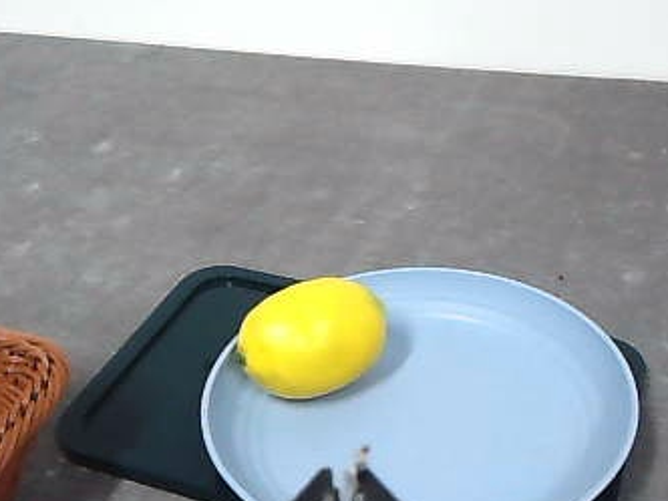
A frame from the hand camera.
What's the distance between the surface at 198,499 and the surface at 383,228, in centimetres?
About 24.2 centimetres
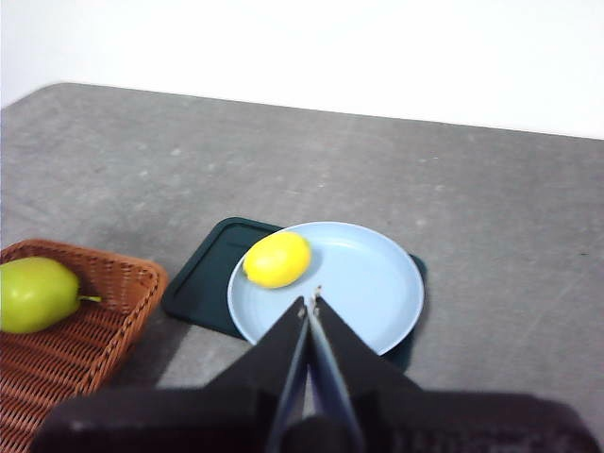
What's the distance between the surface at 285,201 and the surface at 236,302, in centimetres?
About 20.3 centimetres
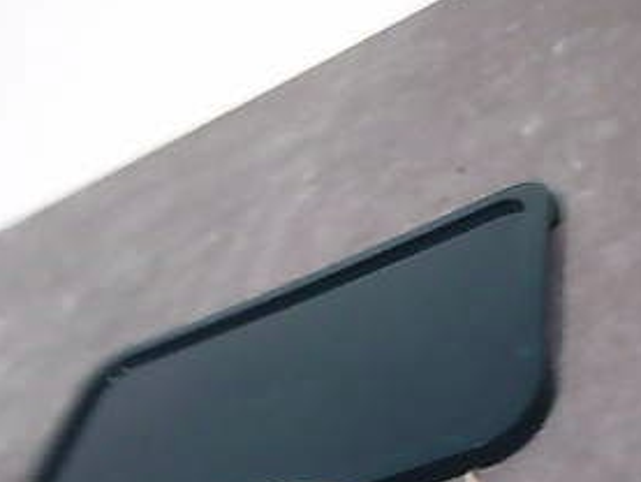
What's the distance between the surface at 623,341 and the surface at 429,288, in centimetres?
About 10.8 centimetres
